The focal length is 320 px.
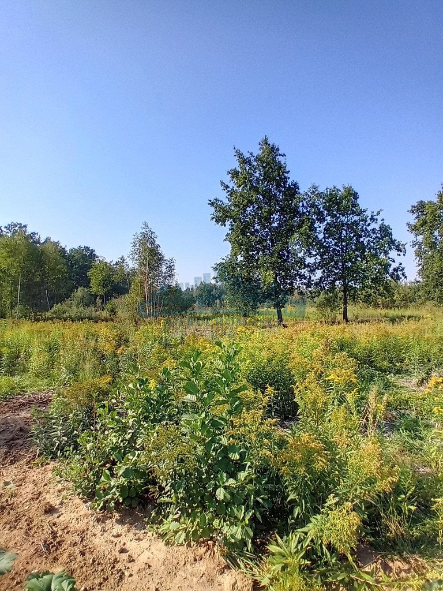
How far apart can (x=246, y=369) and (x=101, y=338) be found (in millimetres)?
4474

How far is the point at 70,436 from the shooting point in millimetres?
3238

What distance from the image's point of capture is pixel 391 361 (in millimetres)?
5977

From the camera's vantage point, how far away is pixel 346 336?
21.2ft

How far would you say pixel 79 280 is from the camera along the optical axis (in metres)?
40.8

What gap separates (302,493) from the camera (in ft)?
6.32

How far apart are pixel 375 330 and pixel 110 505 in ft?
20.5

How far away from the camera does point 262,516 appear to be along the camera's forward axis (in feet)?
7.18

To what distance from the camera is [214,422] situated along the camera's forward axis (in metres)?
2.13

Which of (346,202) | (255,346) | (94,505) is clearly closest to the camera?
(94,505)

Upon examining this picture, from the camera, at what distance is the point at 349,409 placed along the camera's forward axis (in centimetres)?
357

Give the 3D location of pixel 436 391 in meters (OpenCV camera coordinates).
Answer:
(2.41, 1.07, 3.56)

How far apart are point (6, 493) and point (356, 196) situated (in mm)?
18030

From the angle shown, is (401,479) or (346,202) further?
(346,202)

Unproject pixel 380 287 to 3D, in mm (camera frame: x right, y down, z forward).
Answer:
(8405, -441, 16781)

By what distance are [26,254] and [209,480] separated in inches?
752

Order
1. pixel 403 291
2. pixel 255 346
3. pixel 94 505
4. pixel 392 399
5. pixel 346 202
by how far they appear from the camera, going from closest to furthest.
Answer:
pixel 94 505 → pixel 392 399 → pixel 255 346 → pixel 346 202 → pixel 403 291

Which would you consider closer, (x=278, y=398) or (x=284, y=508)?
(x=284, y=508)

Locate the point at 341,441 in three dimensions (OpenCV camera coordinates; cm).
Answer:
(74, 90, 197)

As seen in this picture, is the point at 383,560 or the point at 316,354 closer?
the point at 383,560

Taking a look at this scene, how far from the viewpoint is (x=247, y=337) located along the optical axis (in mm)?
6207

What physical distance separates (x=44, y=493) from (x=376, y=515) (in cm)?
264

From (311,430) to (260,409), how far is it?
39 cm
